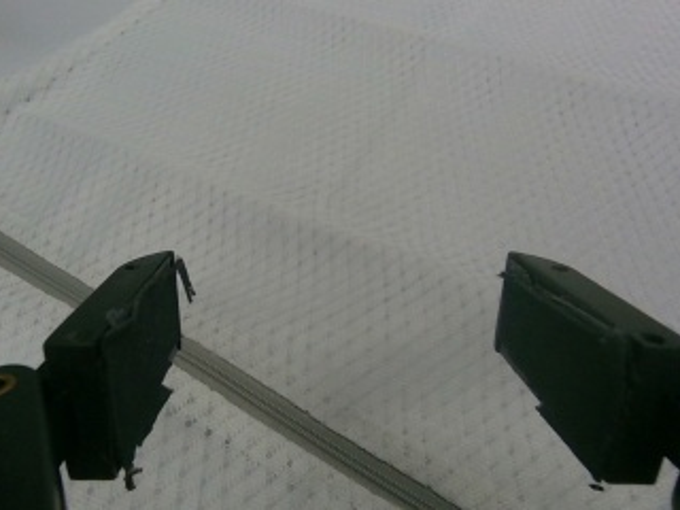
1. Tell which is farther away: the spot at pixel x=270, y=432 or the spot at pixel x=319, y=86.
The spot at pixel x=319, y=86.
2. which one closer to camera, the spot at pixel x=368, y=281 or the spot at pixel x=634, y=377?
The spot at pixel x=634, y=377.
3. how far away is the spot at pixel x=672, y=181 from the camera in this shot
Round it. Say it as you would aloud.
Twenty-three centimetres.
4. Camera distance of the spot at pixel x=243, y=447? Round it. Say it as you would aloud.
Fifteen centimetres.
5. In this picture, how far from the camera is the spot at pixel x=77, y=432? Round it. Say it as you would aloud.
Seven centimetres.
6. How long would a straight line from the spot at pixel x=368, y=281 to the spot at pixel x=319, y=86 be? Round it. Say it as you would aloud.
Thirteen centimetres.
